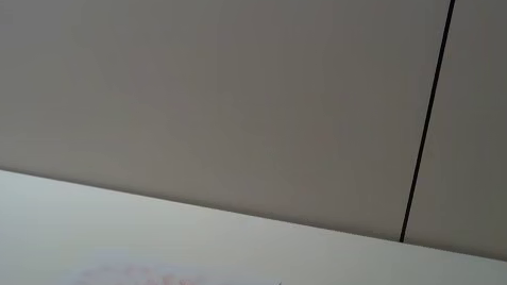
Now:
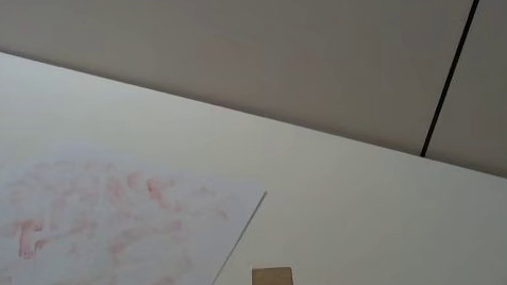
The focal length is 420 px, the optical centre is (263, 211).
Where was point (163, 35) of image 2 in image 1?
[178, 157]
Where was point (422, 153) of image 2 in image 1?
[401, 239]
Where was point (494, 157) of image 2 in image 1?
[459, 239]
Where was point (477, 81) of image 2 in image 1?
[436, 181]
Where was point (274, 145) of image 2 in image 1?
[279, 242]
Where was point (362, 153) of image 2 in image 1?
[352, 243]
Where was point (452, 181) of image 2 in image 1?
[428, 261]
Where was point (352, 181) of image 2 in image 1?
[348, 267]
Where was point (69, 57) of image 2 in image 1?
[93, 178]
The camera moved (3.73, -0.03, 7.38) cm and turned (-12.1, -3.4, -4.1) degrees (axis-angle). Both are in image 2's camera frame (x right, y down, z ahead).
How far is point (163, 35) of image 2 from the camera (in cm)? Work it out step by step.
Match in image 1: (178, 157)
Lens distortion: small
Corrected for the turn = (178, 157) rotated by (12.1, 3.4, 4.1) degrees = (207, 59)
Parallax in x = 207 − 163 = 44 px
Pixels from centre = 207 − 263 = -56 px
Depth = (focal length × move right − pixels from centre × move ahead) ÷ parallax = (420 × 3.73 − (-56) × 7.38) ÷ 44 = (1566.6 − (-413.28)) ÷ 44 = 1979.88 ÷ 44 = 45.0 cm
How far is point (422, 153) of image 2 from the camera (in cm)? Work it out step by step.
Match in image 1: (401, 239)
Lens distortion: small
Corrected for the turn = (401, 239) rotated by (12.1, 3.4, 4.1) degrees = (431, 161)
Parallax in x = 431 − 422 = 9 px, too small to triangulate
Depth ≈ 41.7 cm
